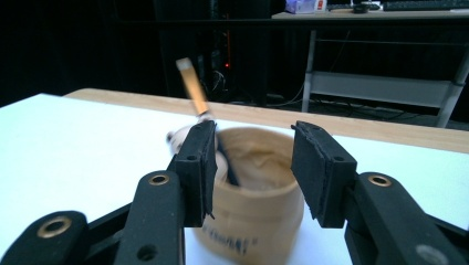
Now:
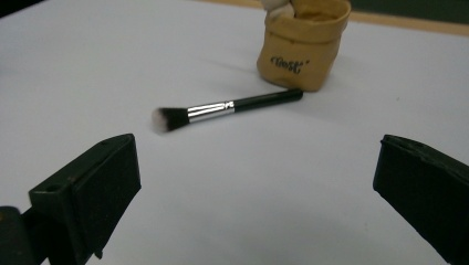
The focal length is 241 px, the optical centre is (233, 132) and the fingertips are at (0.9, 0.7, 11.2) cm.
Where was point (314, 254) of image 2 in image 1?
out of view
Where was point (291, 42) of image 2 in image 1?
[224, 215]
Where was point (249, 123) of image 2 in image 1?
out of view
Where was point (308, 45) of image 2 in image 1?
[249, 221]
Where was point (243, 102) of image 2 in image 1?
out of view
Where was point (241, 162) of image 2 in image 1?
out of view
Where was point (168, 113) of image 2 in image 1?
out of view
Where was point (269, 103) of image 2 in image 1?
out of view
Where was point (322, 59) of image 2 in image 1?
[276, 237]
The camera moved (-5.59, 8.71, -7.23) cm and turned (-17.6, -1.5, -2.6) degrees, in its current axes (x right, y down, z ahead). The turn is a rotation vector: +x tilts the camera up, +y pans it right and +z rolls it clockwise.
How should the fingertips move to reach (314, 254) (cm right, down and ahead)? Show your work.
Match in image 1: out of view, so can't triangulate
Depth by eye ≈ 15.4 cm
Right of the camera = (x − centre x) × depth / focal length = (314 − 233) × 15.4 / 241 = 5.2 cm
Down from the camera = (y − centre y) × depth / focal length = (254 − 132) × 15.4 / 241 = 7.8 cm
Offset = (right, down, depth) − fingertips = (5.2, 7.8, 15.4) − (0.9, 0.7, 11.2) = (4.3, 7.1, 4.2) cm
Between the fingers? no
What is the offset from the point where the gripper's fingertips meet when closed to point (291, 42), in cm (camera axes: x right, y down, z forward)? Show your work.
Match in image 1: (224, 215)
Lens distortion: small
Corrected for the turn = (224, 215) rotated by (17.6, 1.5, 2.6) degrees = (229, 138)
Disparity in y = 138 − 42 = 96 px
Pixels from centre = 138 − 132 = 6 px
Depth = (focal length × move down − pixels from centre × move ahead) / disparity = (241 × 8.71 − 6 × (-7.23)) / 96 = (2099.11 − (-43.38)) / 96 = 2142.49 / 96 = 22.3 cm
Right of the camera = (x − centre x) × depth / focal length = (291 − 233) × 22.3 / 241 = 5.4 cm
Down from the camera = (y − centre y) × depth / focal length = (42 − 132) × 22.3 / 241 = -8.3 cm
Offset = (right, down, depth) − fingertips = (5.4, -8.3, 22.3) − (0.9, 0.7, 11.2) = (4.5, -9.0, 11.1) cm
Between the fingers? no
